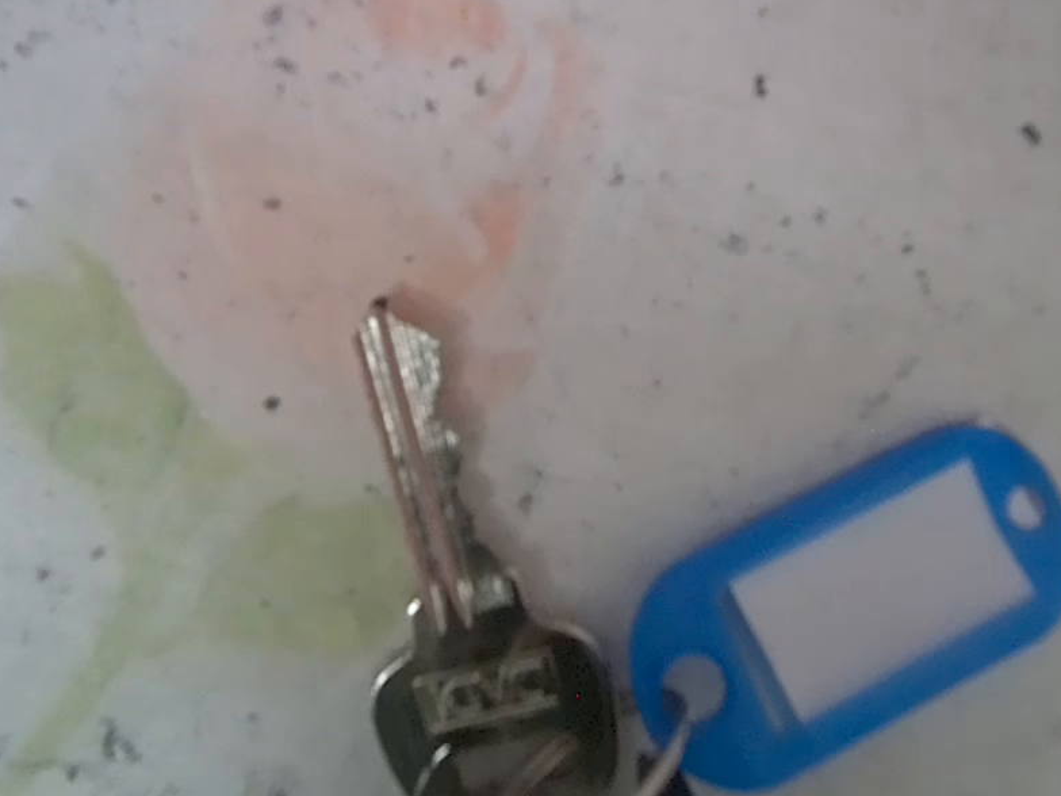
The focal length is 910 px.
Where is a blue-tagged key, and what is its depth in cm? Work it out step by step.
Pixel: (906, 574)
Edges: (683, 698), (1057, 490)
Size in the image = √((1057 − 683)² + (698 − 490)²) = 428 px
True size ≈ 4.5 cm
Depth = focal length × true size / size in the image = 910 × 4.5 / 428 = 9.6 cm
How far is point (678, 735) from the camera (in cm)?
9.0
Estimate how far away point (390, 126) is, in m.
0.090
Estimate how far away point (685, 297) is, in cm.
9.3
